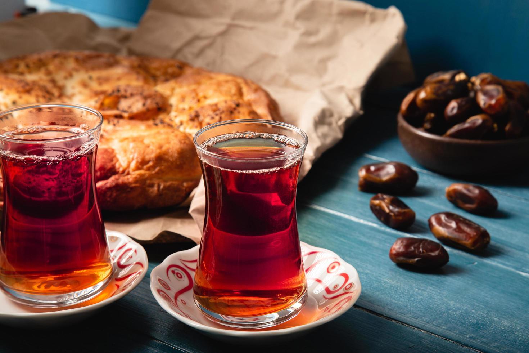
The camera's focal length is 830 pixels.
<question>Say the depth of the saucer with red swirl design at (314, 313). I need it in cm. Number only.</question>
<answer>41.5</answer>
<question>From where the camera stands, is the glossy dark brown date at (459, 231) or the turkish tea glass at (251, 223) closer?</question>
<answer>turkish tea glass</answer>
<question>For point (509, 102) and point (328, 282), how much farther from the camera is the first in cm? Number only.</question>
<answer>16.9</answer>
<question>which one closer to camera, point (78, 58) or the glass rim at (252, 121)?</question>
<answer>glass rim at (252, 121)</answer>
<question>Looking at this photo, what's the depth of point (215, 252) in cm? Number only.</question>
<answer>40.8</answer>
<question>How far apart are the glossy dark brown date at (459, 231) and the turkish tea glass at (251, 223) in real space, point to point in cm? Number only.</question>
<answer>17.9</answer>
